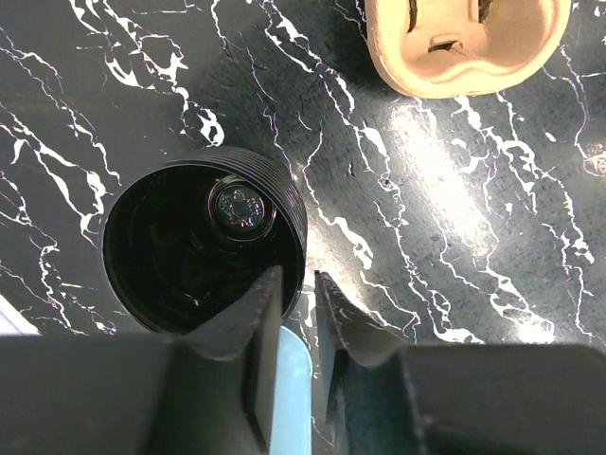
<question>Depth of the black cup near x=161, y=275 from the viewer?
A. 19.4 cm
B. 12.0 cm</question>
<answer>A</answer>
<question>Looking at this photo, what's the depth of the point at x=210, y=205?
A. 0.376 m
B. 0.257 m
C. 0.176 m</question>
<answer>B</answer>
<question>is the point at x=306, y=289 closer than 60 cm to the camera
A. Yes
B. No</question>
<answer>A</answer>
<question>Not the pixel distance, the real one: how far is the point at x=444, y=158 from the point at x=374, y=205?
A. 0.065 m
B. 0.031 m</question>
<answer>A</answer>
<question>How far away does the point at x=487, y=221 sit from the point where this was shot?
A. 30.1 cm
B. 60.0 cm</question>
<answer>A</answer>
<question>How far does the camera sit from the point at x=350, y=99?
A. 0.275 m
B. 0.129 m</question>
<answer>A</answer>
